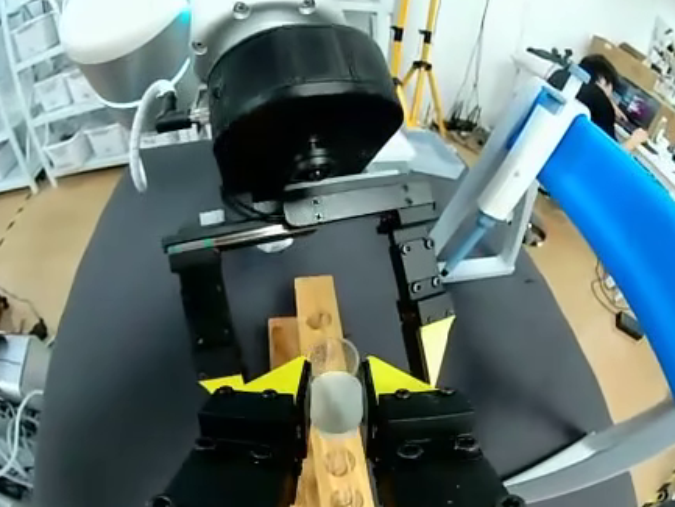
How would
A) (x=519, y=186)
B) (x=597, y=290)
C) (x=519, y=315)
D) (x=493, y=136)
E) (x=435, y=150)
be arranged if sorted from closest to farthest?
(x=519, y=186) → (x=493, y=136) → (x=519, y=315) → (x=435, y=150) → (x=597, y=290)

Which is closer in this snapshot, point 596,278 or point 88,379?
point 88,379

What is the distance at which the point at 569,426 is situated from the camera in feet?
0.892

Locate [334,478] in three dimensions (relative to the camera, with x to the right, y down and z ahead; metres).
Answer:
(-0.002, 0.153, 0.186)

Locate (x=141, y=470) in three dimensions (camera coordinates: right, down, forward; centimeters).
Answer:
(-19.4, 21.7, 23.0)

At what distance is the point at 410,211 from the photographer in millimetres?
158

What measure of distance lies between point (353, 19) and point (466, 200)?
6.890 ft

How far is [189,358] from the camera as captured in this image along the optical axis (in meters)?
0.323

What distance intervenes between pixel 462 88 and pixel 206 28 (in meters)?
2.653

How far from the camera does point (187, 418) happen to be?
0.278m

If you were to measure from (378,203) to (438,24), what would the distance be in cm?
242.7

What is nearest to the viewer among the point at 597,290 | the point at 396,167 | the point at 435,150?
the point at 396,167

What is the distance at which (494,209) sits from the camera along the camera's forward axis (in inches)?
9.78

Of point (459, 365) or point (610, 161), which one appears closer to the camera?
point (610, 161)

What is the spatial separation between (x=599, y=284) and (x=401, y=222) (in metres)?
1.927

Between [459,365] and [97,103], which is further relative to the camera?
[97,103]

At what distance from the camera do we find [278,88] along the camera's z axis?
79 mm

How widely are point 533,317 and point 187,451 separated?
0.438 m

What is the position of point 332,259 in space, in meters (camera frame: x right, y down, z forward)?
(-0.006, 0.008, 0.431)

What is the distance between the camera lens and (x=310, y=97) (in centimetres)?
8.1

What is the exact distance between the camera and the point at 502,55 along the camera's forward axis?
2039 mm

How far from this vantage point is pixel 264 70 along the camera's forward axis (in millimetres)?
80

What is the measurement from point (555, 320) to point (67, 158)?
247.8 cm
